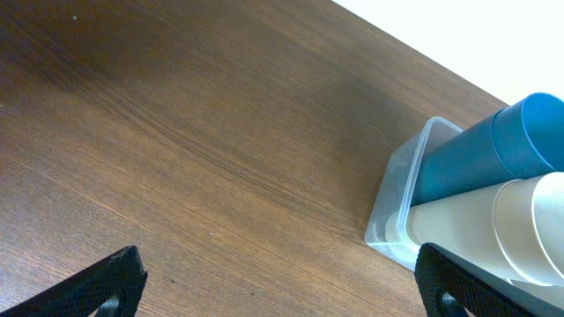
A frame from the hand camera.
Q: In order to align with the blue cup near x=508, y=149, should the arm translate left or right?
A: Right, that's it.
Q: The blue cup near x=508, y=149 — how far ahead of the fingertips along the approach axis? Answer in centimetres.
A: The blue cup near x=508, y=149: 17.3 cm.
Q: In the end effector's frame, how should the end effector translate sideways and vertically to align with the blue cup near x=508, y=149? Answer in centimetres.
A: It's 21.3 cm right and 3.7 cm down in the gripper's frame.
